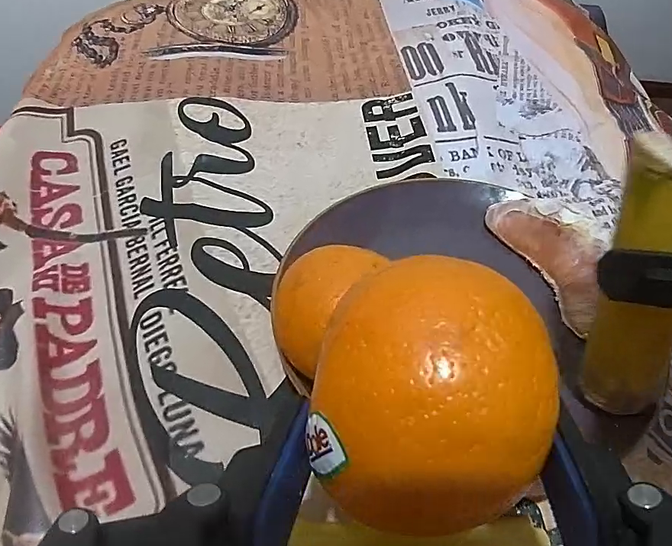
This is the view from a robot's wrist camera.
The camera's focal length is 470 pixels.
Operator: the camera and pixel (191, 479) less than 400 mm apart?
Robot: yes
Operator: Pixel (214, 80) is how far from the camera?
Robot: The depth is 13.7 in.
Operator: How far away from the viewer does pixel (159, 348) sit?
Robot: Roughly 8.3 in.
